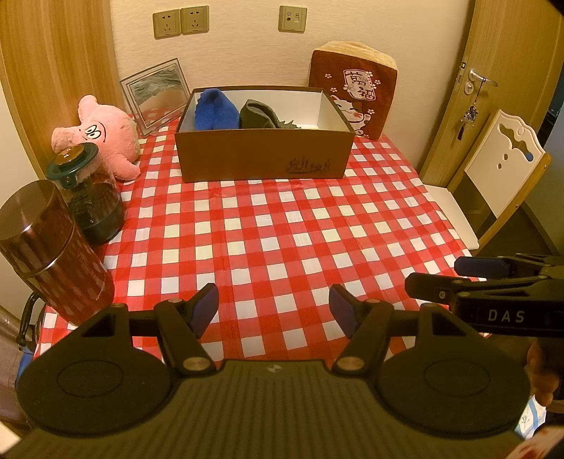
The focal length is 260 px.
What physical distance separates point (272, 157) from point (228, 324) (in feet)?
1.03

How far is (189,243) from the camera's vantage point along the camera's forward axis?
1.383 feet

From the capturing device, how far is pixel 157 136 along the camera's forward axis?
637mm

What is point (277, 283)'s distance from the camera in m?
0.38

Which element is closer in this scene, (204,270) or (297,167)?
(204,270)

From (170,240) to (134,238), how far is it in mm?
70

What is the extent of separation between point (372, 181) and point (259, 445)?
587 mm

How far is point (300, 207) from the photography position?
0.49 metres

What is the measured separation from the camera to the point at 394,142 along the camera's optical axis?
41.60 inches

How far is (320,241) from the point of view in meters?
0.44

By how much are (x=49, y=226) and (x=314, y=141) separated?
1.464ft

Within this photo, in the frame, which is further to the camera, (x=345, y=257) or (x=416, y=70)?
(x=416, y=70)

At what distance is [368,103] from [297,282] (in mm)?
509

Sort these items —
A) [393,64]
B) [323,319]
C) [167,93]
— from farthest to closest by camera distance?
[167,93], [393,64], [323,319]

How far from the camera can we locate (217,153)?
472 millimetres

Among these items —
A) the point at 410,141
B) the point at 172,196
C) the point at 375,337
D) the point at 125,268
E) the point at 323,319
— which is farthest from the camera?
the point at 410,141

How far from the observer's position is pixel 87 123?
0.42 m

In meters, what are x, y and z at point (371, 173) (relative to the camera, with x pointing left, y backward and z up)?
(-0.228, -0.580, 0.120)

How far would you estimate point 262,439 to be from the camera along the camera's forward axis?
3.5 centimetres

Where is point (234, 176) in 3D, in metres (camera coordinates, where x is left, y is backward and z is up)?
(0.079, -0.521, 0.096)

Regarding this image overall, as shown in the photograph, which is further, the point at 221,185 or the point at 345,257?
the point at 221,185

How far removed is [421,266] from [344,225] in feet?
0.53

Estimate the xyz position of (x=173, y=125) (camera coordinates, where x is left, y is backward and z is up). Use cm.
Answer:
(28.9, -68.0, 28.4)
